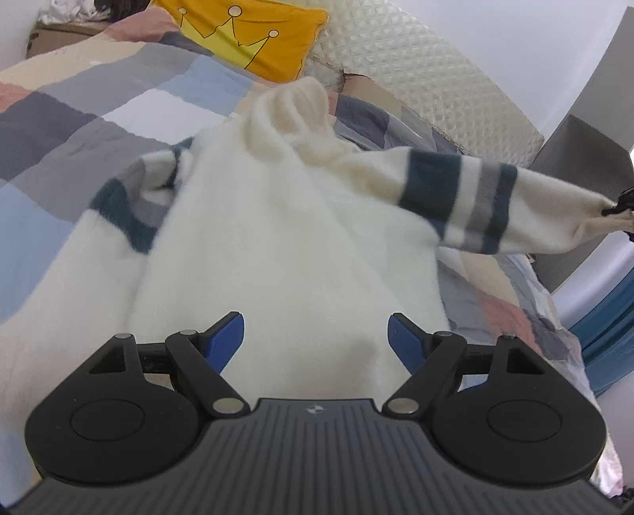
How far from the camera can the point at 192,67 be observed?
0.583 meters

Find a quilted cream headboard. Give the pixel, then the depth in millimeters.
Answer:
(416, 75), 1004 millimeters

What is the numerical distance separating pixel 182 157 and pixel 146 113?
8.60 inches

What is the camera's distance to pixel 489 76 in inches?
41.08

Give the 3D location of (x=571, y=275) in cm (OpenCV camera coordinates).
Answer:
(134.9, 13.6, 117.0)

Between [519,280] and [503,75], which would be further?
[503,75]

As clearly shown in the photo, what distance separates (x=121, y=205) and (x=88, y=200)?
0.217ft

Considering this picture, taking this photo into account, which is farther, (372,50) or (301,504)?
(372,50)

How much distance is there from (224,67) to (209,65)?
0.140 feet

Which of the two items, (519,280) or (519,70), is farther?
(519,70)

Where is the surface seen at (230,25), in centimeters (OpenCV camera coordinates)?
(-29.2, -73.6, 74.0)

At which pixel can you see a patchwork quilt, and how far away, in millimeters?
[79, 131], 290 millimeters

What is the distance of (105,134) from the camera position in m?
0.317

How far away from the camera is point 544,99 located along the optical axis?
3.533 ft

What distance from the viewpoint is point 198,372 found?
7.4 centimetres

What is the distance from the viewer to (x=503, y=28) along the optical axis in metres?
0.881

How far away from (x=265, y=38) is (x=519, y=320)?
1.095 meters

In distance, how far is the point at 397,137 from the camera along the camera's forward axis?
0.839 metres

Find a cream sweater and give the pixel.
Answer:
(277,237)

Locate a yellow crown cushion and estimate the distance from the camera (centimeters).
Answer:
(246, 31), 76.0 centimeters

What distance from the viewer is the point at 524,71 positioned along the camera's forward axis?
1001 mm
